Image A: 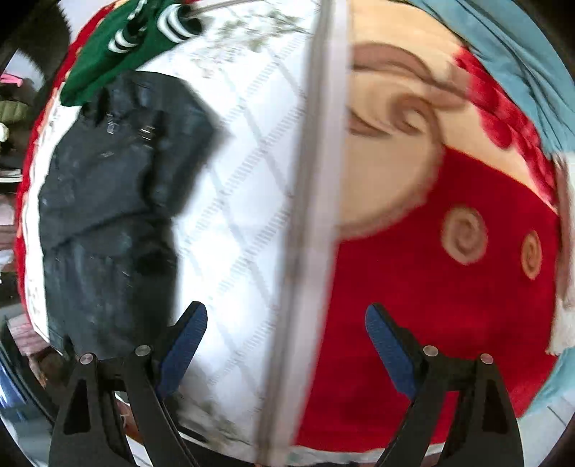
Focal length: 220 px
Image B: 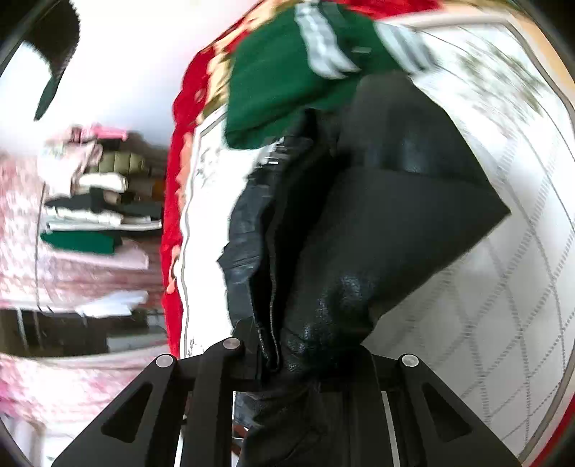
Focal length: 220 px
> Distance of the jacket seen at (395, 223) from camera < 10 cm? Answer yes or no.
yes
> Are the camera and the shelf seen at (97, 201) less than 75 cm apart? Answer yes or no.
no
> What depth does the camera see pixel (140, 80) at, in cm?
79.3 cm
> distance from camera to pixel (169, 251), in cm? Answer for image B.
63.0 cm
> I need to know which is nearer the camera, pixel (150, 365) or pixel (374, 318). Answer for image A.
pixel (150, 365)
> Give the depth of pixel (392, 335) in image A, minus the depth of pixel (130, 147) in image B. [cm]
-131.0 cm
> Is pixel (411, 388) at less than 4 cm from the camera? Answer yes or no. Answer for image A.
no
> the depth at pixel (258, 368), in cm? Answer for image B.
6.7 cm
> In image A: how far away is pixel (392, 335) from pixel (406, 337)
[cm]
0.6 cm
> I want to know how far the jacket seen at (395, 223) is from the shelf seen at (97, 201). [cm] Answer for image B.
158.8 cm
